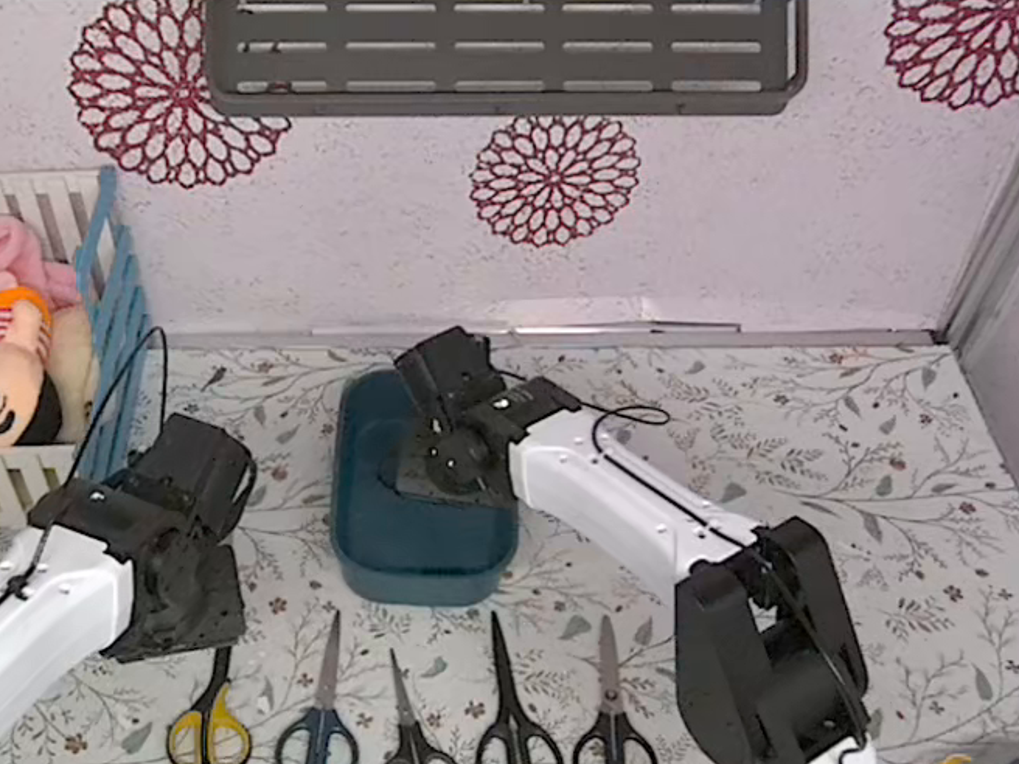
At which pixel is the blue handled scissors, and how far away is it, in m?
(319, 747), 0.948 m
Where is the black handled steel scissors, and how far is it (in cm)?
(612, 753), 93.6 cm
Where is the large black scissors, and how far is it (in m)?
(519, 757), 0.935 m
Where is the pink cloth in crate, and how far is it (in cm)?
(6, 246), 110.8 cm
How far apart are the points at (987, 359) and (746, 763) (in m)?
0.807
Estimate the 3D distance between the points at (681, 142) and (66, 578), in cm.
80.8
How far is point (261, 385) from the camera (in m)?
1.207
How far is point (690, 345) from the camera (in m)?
1.235
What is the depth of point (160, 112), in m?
1.087
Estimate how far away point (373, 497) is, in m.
1.101
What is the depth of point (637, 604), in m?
1.037
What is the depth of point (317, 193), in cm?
115.4
